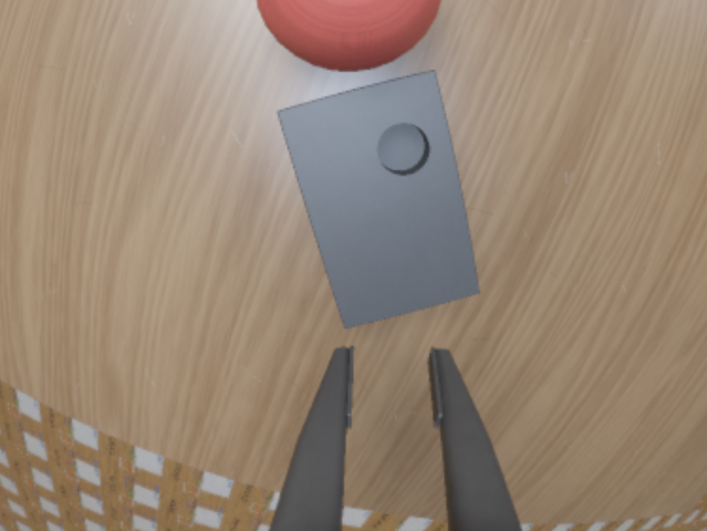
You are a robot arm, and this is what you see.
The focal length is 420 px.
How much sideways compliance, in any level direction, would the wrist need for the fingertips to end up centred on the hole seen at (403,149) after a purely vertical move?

2.3 in

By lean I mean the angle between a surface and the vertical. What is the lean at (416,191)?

90°

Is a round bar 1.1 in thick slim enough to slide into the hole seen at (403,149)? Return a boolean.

False

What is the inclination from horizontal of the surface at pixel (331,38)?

50°

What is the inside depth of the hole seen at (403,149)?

0.4 in

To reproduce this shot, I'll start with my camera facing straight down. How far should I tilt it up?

23°

